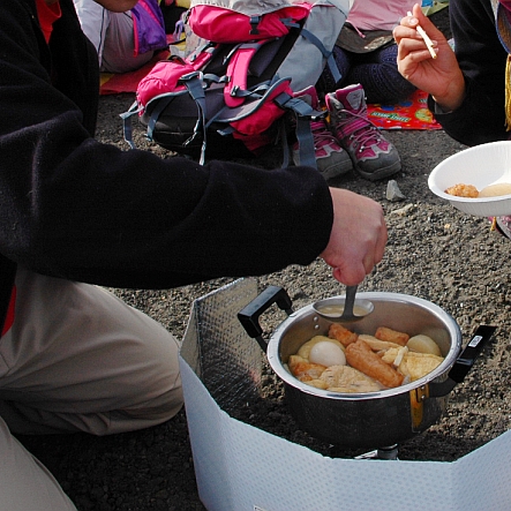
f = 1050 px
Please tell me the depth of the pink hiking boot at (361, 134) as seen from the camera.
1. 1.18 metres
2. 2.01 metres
2. 2.01 metres
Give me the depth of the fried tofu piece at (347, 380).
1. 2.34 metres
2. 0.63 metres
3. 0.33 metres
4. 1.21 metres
4. 1.21 metres
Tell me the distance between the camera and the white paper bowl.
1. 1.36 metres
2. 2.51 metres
1. 1.36 metres
